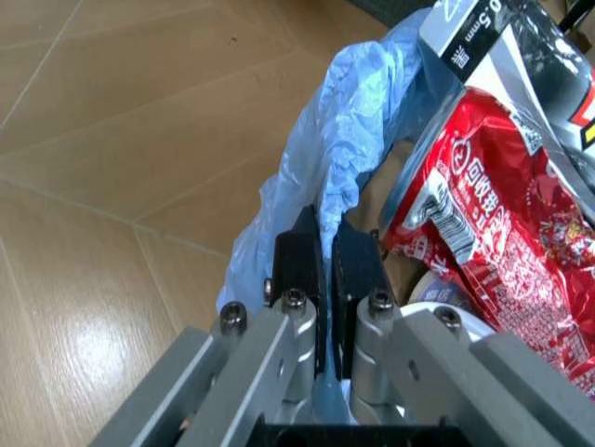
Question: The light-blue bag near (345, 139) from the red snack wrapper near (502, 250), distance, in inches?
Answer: 2.5

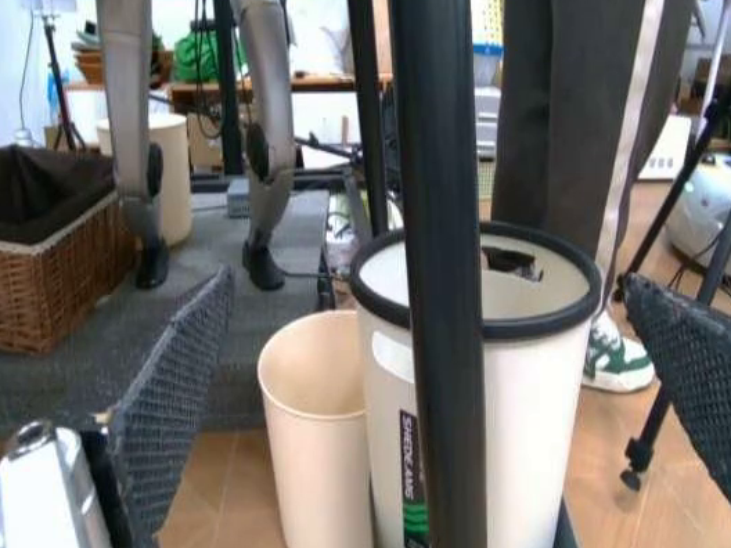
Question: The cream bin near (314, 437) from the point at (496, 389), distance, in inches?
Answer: 11.2

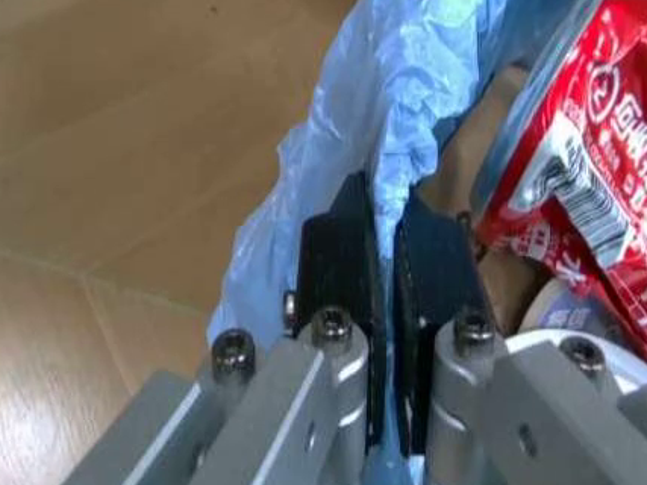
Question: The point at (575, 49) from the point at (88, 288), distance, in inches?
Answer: 21.8

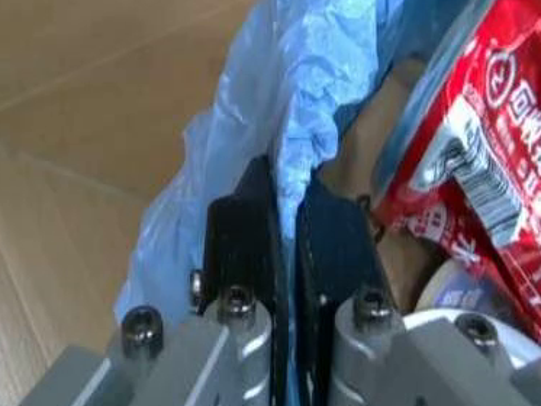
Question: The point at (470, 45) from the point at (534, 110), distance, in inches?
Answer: 0.8

